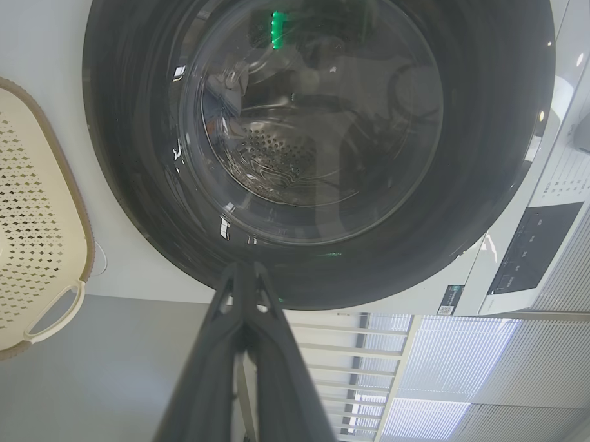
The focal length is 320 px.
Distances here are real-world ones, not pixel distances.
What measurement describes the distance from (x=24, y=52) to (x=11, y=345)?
0.330 meters

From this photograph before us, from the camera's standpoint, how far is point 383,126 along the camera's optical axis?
14.35 inches

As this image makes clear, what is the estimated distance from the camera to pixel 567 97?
31.2cm

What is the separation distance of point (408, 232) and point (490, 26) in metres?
0.207

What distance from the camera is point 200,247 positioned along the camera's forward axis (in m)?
0.388

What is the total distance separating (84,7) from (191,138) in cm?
16.8

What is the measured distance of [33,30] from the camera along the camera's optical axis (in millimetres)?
296

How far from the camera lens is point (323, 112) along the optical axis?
364mm

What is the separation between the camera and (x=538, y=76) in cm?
28.2

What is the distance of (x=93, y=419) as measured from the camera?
0.608 m

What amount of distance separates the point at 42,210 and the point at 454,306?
1.935ft

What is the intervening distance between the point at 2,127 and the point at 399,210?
48.7 centimetres

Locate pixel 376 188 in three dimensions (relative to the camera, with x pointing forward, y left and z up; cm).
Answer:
(39.1, -9.5, 3.8)

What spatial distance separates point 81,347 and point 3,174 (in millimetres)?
376

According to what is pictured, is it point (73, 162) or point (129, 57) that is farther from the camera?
point (73, 162)

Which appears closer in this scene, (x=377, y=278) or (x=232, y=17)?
(x=232, y=17)

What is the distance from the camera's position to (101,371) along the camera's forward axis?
63.5 cm

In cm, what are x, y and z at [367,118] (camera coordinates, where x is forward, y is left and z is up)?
(36.4, -8.0, 11.4)

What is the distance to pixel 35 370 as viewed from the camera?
1.511 ft

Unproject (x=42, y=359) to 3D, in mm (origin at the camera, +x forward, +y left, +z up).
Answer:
(475, 422, -234)
